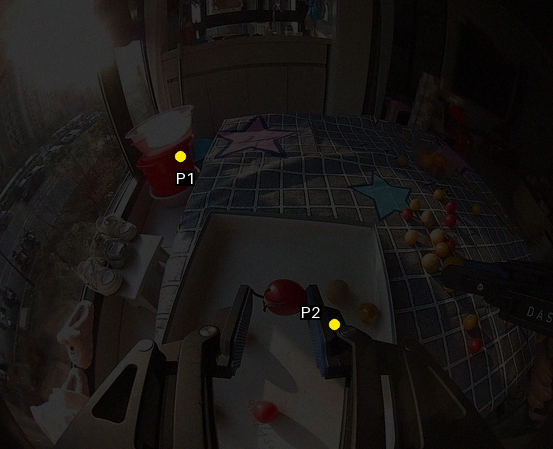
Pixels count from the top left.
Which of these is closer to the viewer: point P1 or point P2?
point P2
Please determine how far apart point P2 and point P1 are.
about 1.122 metres
